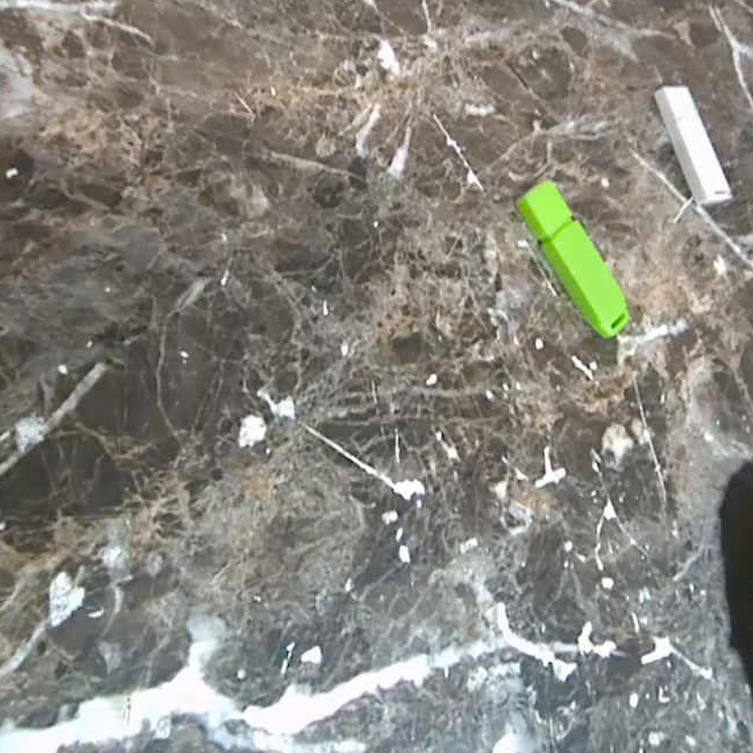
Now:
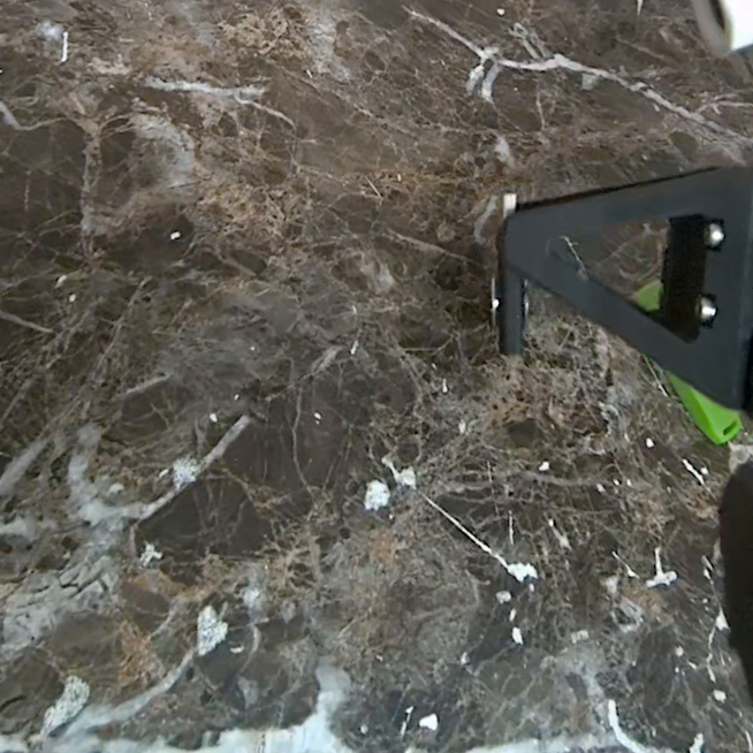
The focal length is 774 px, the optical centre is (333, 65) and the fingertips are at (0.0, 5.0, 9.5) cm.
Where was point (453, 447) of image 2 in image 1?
[334, 371]
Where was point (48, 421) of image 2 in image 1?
out of view
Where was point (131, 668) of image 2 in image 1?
out of view
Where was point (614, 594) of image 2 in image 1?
[503, 499]
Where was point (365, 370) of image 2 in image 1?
[238, 300]
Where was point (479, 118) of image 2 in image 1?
[360, 23]
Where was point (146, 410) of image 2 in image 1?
out of view
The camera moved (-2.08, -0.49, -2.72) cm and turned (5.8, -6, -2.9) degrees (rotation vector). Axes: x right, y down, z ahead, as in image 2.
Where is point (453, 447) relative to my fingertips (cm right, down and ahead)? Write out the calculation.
In image 1: (334, 371)
Lens distortion: small
Corrected for the turn = (334, 371) rotated by (-5.8, 6, 2.9) degrees = (399, 469)
Parallax in x = 399 − 453 = -54 px
Pixels from centre = 399 − 333 = 66 px
Depth = (focal length × move right − pixels from centre × move ahead) / parallax = (774 × (-2.08) − 66 × (-2.72)) / (-54) = (-1609.92 − (-179.52)) / (-54) = -1430.4 / (-54) = 26.5 cm
Right of the camera ≈ 4.1 cm
Down from the camera ≈ 12.2 cm
From the fingertips = (right, down, depth) − fingertips = (4.1, 12.2, 26.5) − (0.0, 5.0, 9.5) = (4.1, 7.2, 17.0) cm
Is that point where the fingertips would close? no
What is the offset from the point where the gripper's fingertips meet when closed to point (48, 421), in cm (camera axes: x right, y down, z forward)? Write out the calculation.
In image 1: out of view, so can't triangulate
Depth by eye ≈ 22.9 cm
Right of the camera ≈ -8.4 cm
Down from the camera ≈ 9.9 cm
From the fingertips = (right, down, depth) − fingertips = (-8.4, 9.9, 22.9) − (0.0, 5.0, 9.5) = (-8.4, 4.9, 13.4) cm
Is that point where the fingertips would close? no
